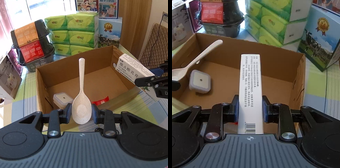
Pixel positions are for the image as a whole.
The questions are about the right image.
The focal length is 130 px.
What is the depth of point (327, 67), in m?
0.431
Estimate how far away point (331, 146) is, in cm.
4.3
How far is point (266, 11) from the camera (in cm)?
39.7
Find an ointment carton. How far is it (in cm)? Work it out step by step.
Pixel: (250, 91)
Edge pixels: (238, 94), (262, 94)
Size in the image = 262 - 238 = 24 px
Real size ≈ 2.4 cm
Depth = focal length × real size / size in the image = 130 × 2.4 / 24 = 13.0 cm
